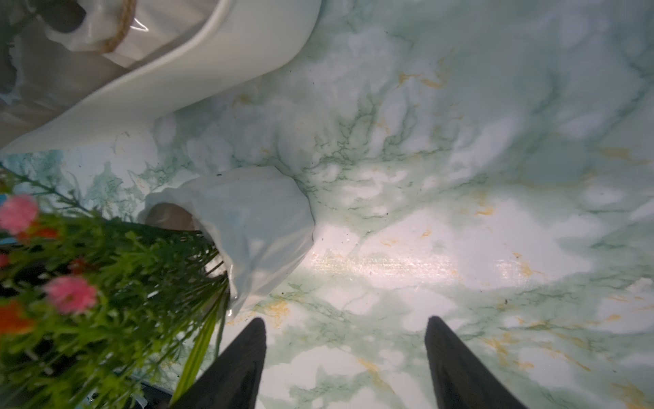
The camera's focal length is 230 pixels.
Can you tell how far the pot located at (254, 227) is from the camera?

Approx. 0.14 m.

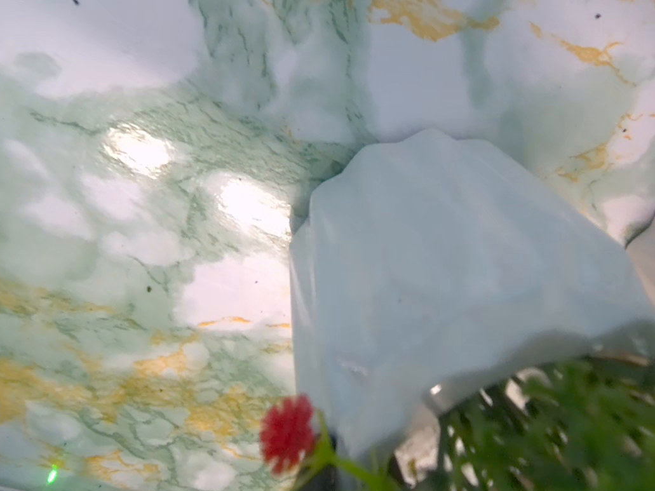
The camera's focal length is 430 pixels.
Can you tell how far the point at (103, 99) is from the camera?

Approx. 0.12 m.

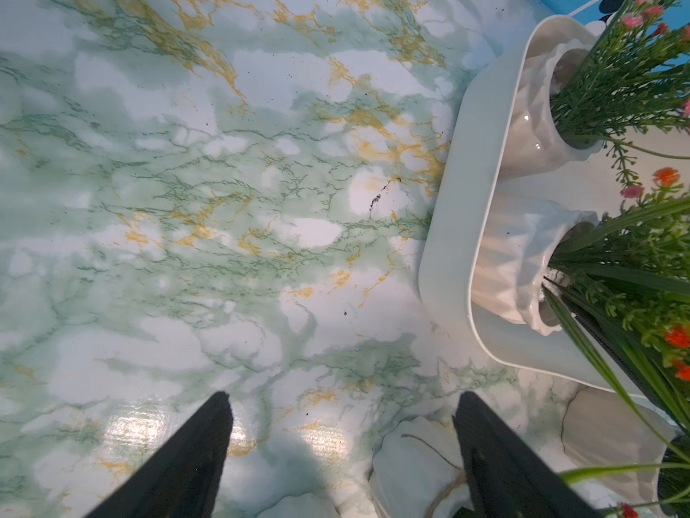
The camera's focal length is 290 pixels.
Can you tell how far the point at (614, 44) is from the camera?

Approx. 0.18 m.

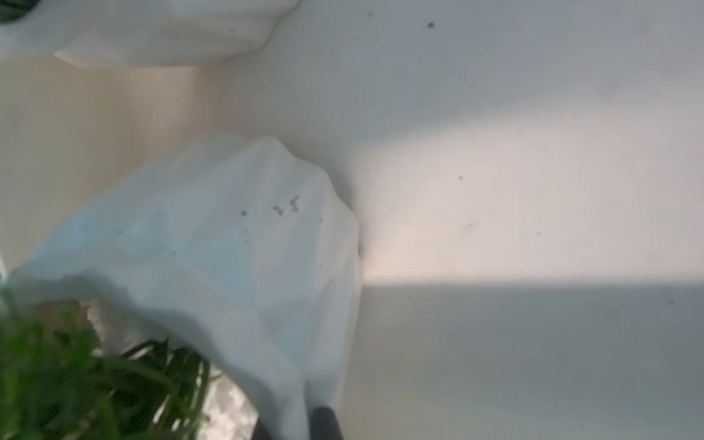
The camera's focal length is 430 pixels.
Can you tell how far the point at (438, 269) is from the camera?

Approx. 0.16 m.

